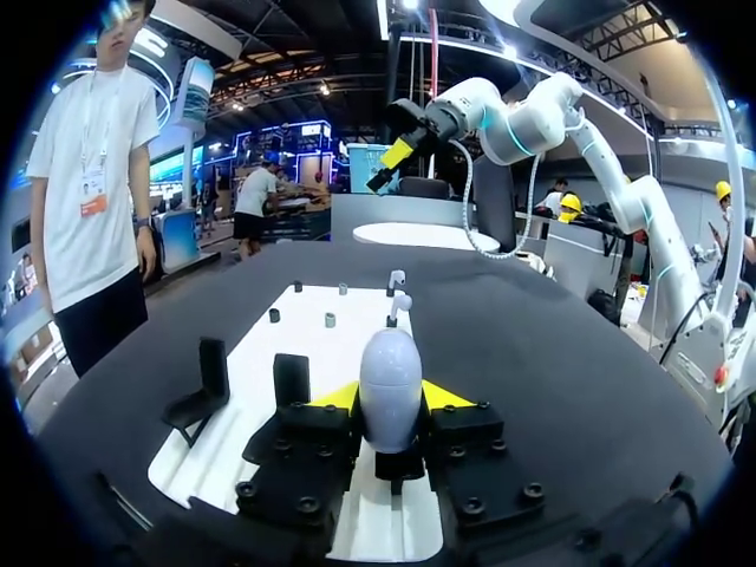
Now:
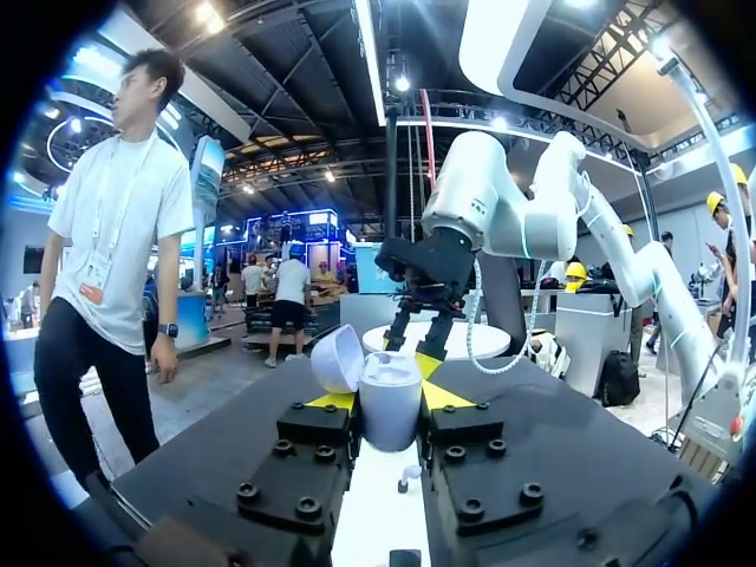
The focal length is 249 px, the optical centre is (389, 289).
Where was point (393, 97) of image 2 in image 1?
[399, 13]
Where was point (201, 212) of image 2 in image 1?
[189, 131]
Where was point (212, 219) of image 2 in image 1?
[200, 137]
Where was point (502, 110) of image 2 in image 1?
[516, 40]
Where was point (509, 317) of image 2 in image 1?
[500, 223]
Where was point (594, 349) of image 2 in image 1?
[581, 280]
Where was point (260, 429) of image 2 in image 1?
[247, 289]
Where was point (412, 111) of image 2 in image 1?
[418, 28]
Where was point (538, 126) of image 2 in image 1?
[551, 63]
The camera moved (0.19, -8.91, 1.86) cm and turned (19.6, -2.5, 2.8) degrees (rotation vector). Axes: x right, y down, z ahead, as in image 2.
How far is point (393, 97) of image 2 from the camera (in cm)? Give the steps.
Match in image 1: (399, 13)
Lens distortion: too large to triangulate
Depth by eye ≈ 261.7 cm
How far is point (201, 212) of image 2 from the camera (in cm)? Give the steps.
Match in image 1: (189, 131)
Lens distortion: too large to triangulate
Depth by eye ≈ 270.7 cm
